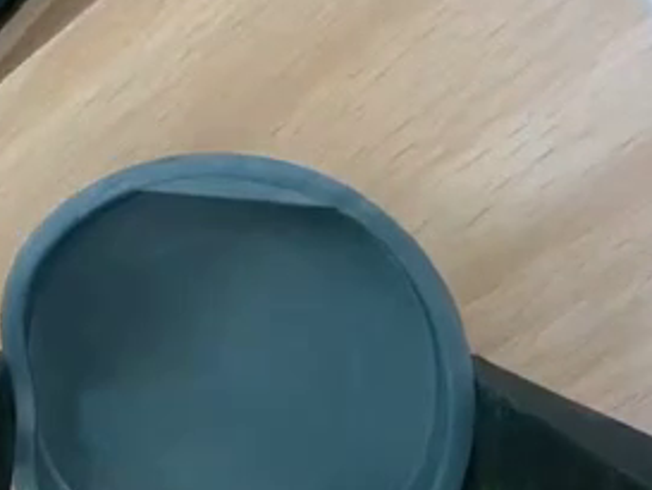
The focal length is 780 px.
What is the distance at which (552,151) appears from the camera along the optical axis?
0.546 ft

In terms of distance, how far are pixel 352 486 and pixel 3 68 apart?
26.6 centimetres

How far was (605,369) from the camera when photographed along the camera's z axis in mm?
167

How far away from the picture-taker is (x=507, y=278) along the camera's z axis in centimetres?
16.7

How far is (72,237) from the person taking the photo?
0.100 m

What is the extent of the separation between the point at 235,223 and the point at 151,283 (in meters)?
0.014

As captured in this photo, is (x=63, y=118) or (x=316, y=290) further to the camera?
(x=63, y=118)

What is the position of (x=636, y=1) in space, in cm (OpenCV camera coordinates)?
(5.9, -4.7, 16.6)

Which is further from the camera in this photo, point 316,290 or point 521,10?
point 521,10

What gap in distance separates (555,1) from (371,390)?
0.097 meters

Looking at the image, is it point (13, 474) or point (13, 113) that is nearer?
point (13, 474)

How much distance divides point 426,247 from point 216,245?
72mm

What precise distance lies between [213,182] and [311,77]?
7.3 cm

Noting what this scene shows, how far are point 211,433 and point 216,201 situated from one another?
33 mm

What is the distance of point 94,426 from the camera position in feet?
0.344

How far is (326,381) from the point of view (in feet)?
0.354

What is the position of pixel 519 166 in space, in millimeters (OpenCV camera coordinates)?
(37, -16, 166)

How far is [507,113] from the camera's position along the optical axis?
0.166 meters

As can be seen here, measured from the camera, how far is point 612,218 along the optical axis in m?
0.166

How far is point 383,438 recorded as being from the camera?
0.354ft

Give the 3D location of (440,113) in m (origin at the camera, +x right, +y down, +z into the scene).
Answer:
(0.022, -0.027, 0.166)
